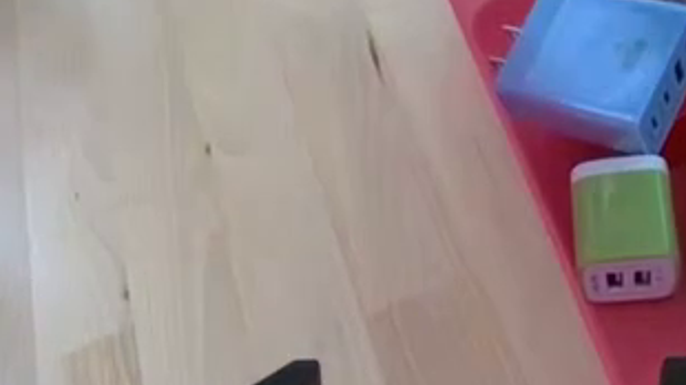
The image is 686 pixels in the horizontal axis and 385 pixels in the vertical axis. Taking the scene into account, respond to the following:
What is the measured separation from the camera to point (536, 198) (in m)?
0.272

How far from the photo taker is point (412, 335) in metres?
0.260

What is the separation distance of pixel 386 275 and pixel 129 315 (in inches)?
4.49

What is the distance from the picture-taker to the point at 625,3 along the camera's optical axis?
237 millimetres

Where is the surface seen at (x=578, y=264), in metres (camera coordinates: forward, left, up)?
(0.224, -0.076, -0.023)

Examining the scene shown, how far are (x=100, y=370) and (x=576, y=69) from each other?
221 millimetres

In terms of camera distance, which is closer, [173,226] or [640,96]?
[640,96]

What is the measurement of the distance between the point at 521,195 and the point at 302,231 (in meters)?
0.092

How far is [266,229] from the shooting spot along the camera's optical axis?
31.2cm

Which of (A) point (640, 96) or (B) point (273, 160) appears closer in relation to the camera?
(A) point (640, 96)

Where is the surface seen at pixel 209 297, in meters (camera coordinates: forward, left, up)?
(0.303, 0.054, -0.044)

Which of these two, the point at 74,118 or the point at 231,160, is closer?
the point at 231,160

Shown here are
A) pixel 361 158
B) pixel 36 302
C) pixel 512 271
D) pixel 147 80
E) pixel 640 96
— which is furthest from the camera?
pixel 147 80

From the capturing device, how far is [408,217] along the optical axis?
0.288 meters

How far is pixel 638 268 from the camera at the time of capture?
218mm

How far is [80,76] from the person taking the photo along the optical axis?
16.24 inches

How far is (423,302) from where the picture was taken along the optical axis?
0.266m

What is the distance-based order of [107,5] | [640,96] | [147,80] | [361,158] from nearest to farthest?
1. [640,96]
2. [361,158]
3. [147,80]
4. [107,5]

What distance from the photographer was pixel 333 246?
29.4 cm

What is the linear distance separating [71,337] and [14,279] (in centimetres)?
5.2

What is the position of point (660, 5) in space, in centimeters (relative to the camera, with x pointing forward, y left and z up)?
(23.1, -10.4, 6.1)

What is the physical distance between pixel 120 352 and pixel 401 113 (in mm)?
155

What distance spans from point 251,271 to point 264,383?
208 mm
